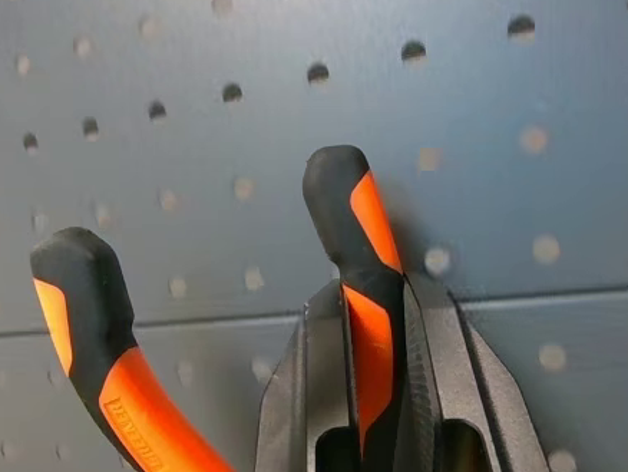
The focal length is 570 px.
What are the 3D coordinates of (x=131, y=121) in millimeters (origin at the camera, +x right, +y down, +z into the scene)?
(-60, -38, 192)

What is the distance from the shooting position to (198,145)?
0.598 ft

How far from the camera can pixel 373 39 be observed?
0.539ft

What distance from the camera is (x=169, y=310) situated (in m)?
0.181

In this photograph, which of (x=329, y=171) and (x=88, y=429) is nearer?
(x=329, y=171)

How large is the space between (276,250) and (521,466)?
0.348 ft

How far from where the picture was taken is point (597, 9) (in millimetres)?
144

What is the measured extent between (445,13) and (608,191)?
66 millimetres

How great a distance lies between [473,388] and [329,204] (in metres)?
0.048

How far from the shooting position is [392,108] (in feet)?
0.523

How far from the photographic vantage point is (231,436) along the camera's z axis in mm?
171

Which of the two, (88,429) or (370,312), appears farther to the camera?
(88,429)

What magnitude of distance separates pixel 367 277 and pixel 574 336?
0.198 ft

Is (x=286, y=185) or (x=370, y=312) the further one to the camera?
(x=286, y=185)

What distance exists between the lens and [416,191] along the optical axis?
154 mm

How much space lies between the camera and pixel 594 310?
0.446 feet

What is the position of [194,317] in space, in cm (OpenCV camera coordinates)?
(-3.7, 2.6, 17.7)

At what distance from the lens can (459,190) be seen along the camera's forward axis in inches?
5.91

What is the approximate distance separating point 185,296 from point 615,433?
127mm

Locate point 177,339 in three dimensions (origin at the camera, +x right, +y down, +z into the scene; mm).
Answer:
(-43, 33, 179)
